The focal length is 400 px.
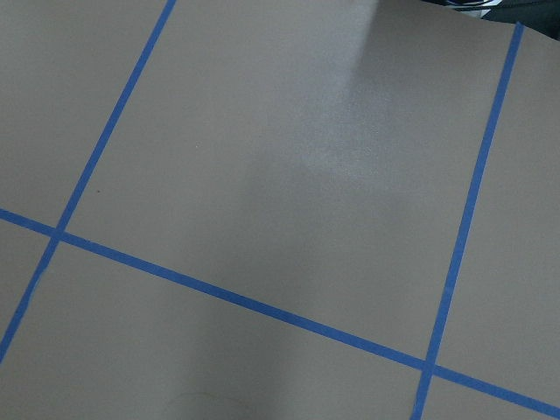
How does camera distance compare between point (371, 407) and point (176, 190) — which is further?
point (176, 190)

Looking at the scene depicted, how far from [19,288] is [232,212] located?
0.232 m

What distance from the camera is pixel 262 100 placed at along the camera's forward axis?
0.460m

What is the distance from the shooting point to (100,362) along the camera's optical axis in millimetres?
399

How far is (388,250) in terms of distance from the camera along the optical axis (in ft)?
1.385

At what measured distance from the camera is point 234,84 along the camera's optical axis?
1.522 ft

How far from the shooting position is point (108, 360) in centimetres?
40.0

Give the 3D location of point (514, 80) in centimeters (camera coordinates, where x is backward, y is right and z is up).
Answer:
(-46.4, 27.1, 14.8)

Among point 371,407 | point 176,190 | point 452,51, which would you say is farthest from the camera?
point 452,51

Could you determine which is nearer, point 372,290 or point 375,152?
point 372,290

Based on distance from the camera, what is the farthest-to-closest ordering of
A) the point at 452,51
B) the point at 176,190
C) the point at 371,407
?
the point at 452,51, the point at 176,190, the point at 371,407

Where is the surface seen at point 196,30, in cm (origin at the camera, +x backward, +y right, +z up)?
(-48.0, -10.0, 21.2)

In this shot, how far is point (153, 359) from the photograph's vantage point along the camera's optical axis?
0.400 metres

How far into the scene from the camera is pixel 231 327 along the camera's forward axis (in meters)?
0.406

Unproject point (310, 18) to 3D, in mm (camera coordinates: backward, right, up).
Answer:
(-483, 36, 227)

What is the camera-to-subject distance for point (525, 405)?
389 mm

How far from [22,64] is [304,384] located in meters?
0.479

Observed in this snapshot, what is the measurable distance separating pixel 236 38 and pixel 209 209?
0.208 meters

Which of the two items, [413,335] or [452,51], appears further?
[452,51]

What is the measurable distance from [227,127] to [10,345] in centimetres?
31.5

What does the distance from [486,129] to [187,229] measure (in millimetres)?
347

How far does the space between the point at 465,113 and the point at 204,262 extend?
334 millimetres

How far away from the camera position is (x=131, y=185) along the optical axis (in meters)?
0.438
